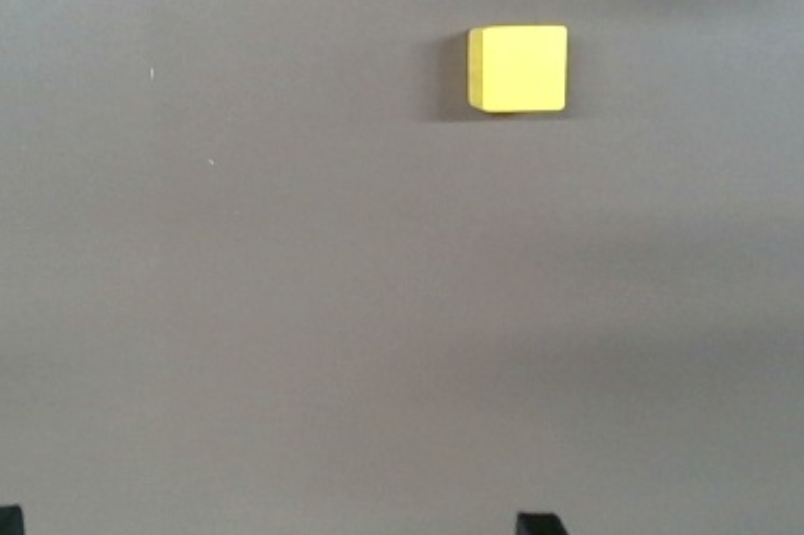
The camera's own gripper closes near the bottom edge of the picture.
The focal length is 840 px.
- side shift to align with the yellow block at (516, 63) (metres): right: 0.121
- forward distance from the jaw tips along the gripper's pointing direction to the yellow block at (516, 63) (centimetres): 33.8
